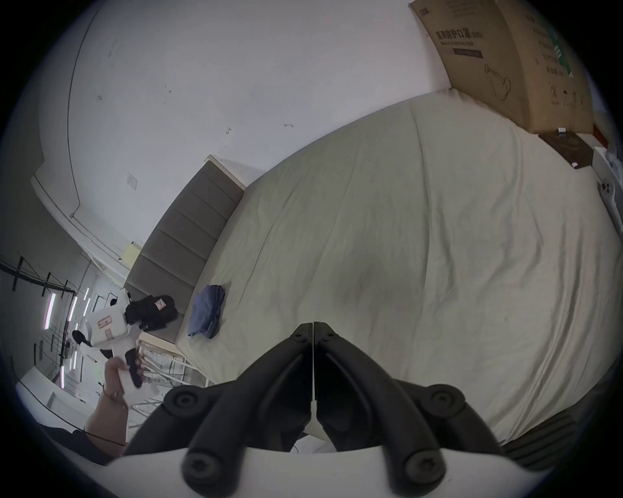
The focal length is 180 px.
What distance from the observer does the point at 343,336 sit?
0.281 m

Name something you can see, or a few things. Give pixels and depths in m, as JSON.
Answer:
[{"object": "bed", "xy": [388, 235], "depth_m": 0.335}]

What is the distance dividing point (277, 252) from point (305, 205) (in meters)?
0.180

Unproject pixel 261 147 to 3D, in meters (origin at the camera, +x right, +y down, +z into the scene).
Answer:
(-0.321, -0.658, 1.045)

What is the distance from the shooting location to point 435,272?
246 millimetres

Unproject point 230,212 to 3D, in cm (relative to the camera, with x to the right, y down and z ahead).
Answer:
(-54.5, -25.0, 114.9)

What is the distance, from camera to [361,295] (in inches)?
11.97

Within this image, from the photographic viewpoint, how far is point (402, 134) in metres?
0.494

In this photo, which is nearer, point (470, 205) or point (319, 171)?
point (470, 205)

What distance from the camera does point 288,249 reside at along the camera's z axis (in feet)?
1.649

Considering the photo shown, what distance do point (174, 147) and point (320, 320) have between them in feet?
5.223

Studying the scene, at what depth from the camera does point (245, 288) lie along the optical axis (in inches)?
20.82

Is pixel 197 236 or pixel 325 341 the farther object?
pixel 197 236

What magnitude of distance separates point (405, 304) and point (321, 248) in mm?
233

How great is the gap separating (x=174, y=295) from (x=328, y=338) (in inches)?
38.66

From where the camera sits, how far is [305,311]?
356 millimetres

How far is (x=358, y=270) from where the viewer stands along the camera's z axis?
1.103 ft

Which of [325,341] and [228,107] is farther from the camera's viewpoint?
[228,107]
